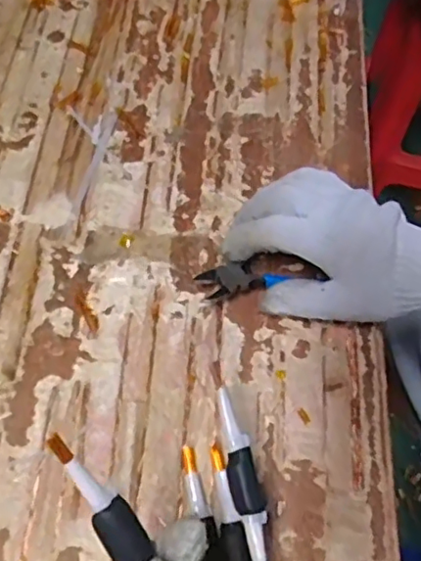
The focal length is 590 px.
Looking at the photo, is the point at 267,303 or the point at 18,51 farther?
the point at 18,51

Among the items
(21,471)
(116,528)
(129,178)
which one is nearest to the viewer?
(116,528)

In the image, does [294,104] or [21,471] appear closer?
[21,471]

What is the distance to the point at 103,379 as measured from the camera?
41.9 cm

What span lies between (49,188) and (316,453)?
0.294m

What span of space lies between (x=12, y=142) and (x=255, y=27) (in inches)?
10.23

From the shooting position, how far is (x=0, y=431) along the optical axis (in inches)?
16.05

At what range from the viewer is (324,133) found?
519 mm

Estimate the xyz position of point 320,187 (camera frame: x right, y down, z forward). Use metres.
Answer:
(0.082, -0.069, 0.432)

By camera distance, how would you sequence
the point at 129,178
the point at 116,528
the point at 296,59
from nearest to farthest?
1. the point at 116,528
2. the point at 129,178
3. the point at 296,59

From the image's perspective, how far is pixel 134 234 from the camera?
472 mm

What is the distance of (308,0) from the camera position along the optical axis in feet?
1.970

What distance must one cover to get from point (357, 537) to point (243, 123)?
33.9cm

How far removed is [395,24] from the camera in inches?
40.74

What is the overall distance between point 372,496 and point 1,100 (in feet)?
1.462

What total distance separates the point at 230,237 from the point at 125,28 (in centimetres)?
27.6

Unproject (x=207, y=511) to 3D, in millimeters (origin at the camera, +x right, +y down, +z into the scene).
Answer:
(-1, 143, 373)

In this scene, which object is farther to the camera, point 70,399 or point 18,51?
point 18,51

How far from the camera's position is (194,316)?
440mm

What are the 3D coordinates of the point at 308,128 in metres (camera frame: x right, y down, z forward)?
(0.088, -0.135, 0.519)

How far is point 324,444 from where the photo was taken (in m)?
0.399

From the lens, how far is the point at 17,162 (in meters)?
0.505

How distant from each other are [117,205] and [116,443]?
187 mm
